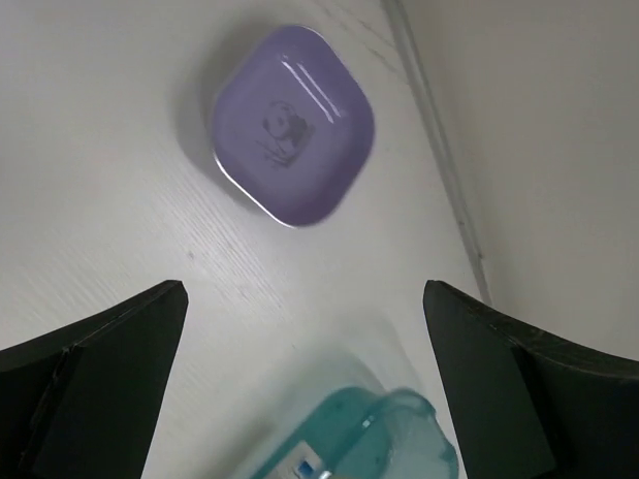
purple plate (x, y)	[289, 122]
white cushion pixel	Not found
